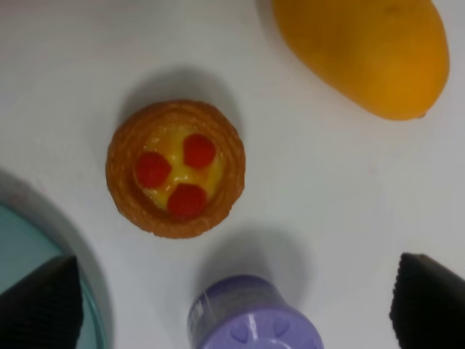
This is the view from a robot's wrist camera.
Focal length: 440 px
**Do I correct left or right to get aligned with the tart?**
left

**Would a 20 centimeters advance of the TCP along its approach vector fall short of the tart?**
no

